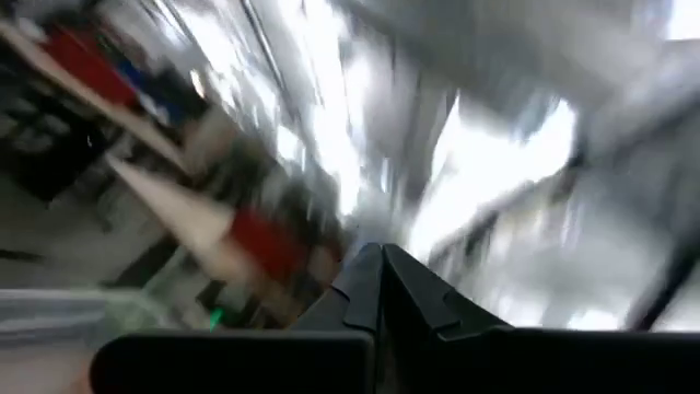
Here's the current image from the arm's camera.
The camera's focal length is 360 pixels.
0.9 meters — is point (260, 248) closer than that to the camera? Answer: no
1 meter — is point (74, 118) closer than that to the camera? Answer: no
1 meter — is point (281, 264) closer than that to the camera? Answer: no
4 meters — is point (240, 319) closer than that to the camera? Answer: yes
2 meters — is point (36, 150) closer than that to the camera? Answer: no
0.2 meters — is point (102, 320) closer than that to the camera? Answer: no
